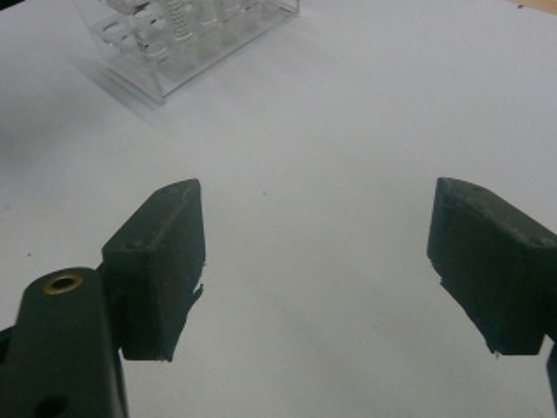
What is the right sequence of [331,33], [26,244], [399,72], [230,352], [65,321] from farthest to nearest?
[331,33]
[399,72]
[26,244]
[230,352]
[65,321]

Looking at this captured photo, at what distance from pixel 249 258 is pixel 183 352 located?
2.19 inches

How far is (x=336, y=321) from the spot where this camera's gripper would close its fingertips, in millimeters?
83

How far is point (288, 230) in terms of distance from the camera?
21.0 cm

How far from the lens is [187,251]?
0.090 meters

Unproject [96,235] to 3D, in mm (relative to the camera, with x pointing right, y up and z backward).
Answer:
(-104, -15, -220)

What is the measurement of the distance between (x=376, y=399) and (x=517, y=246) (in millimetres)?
114

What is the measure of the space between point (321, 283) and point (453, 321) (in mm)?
64

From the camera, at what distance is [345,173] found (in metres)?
0.229

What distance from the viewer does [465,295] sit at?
0.085 metres

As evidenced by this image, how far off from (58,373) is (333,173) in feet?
0.635

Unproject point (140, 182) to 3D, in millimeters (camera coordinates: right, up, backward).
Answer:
(-87, 17, -240)

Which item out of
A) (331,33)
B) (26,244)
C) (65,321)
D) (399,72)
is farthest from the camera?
(331,33)

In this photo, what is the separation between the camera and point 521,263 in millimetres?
69

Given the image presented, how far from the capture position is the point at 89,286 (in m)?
0.070

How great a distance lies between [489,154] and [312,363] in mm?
164

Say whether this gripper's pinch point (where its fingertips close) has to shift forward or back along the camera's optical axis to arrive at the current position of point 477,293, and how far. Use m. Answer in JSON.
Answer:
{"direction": "back", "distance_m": 0.032}

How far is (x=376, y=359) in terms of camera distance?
0.166m

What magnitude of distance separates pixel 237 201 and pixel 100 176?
0.310ft

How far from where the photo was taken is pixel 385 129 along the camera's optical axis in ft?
0.809

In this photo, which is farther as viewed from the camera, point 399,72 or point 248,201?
point 399,72

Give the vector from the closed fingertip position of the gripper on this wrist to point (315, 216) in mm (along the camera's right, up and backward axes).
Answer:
(9, 2, -101)

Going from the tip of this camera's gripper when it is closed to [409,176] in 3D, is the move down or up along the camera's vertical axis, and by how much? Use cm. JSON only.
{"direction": "up", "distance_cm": 2.6}

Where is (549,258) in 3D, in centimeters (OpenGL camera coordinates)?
(4.9, -0.9, -6.7)

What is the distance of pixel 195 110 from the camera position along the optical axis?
27.5 centimetres

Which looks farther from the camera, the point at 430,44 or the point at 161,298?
the point at 430,44

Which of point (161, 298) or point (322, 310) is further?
point (322, 310)
